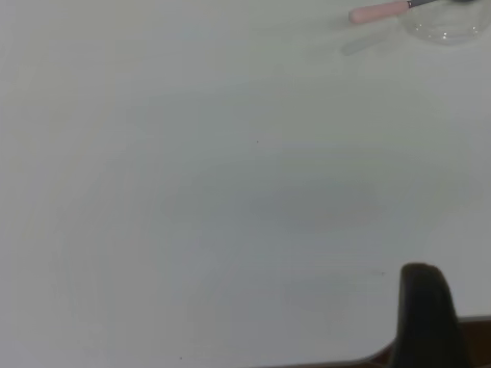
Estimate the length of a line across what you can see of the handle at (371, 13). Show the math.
True span ≈ 5.5 cm
Opposite edges: (348, 17), (409, 7)
Span in the image = √((409 - 348)² + (17 - 7)²) = 62 px
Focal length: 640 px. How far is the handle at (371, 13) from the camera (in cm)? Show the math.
Distance = focal length × true span / span in the image = 640 × 5.5 / 62 = 56.8 cm
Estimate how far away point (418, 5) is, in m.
0.575
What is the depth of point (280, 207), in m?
0.491
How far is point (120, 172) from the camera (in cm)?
50.5
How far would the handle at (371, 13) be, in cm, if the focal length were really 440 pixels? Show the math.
Distance = focal length × true span / span in the image = 440 × 5.5 / 62 = 39.0 cm
